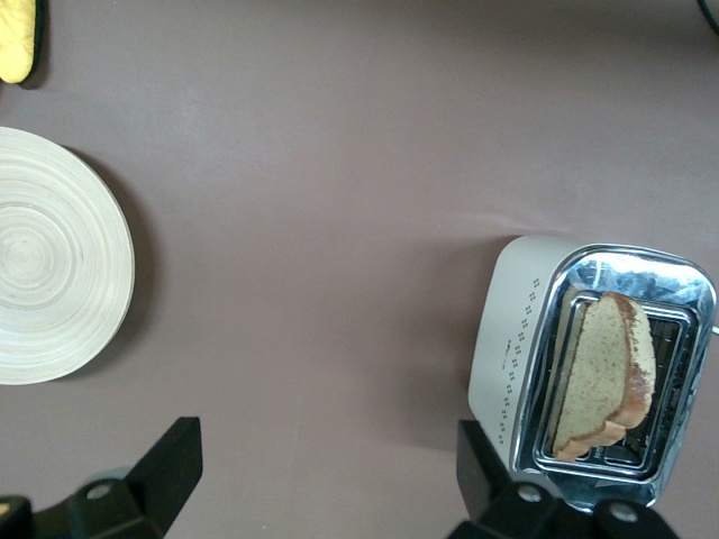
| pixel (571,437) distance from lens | 37 cm |
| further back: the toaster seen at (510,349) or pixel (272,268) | pixel (272,268) |
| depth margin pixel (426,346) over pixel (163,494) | 44 cm |
